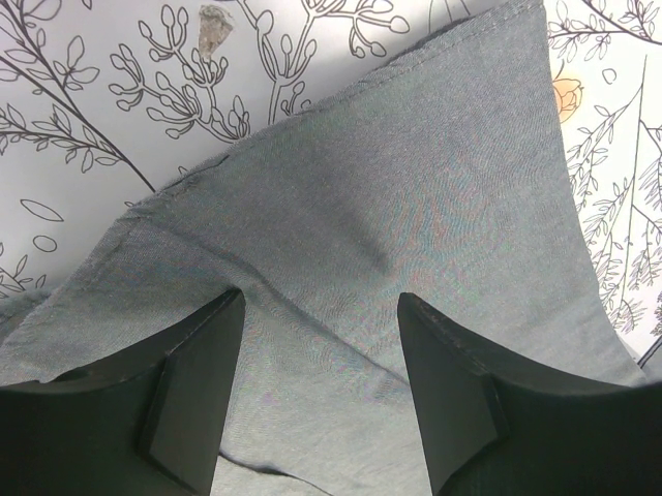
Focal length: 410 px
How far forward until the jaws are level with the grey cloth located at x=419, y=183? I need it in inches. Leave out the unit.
1.0

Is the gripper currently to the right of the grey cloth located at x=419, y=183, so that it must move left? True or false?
false

